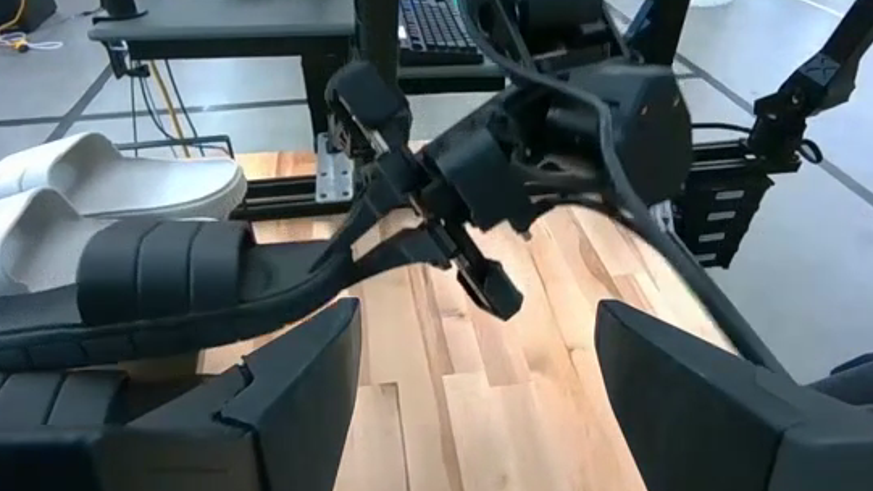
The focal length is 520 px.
Query: depth of the textured footbed at pixel (16, 331)
(A) 300 mm
(B) 552 mm
(C) 163 mm
Result: (A)
Query: Can you estimate how long the wide strap at pixel (160, 265) is?
(A) 88 mm
(B) 51 mm
Result: (A)
Query: Find the distance between the wide strap at pixel (160, 265) and the camera.
(A) 301 mm
(B) 206 mm
Result: (A)
Query: Tell me which of the white slide at pixel (116, 186) and the black slide at pixel (186, 289) is more distant from the lens.
(A) the white slide
(B) the black slide
Result: (A)
